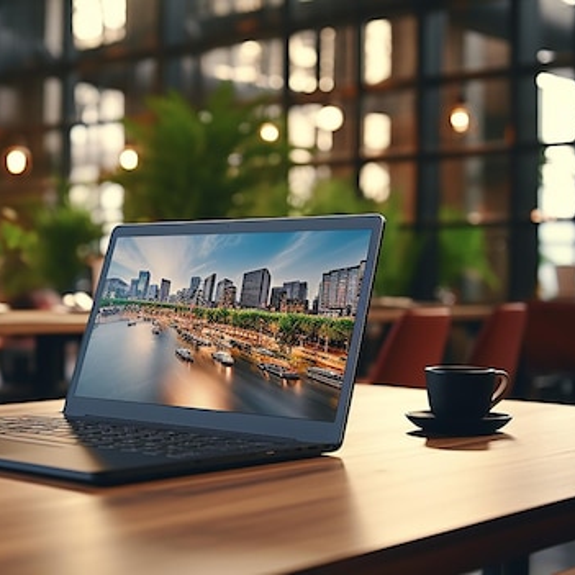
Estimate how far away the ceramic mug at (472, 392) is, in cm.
138.5
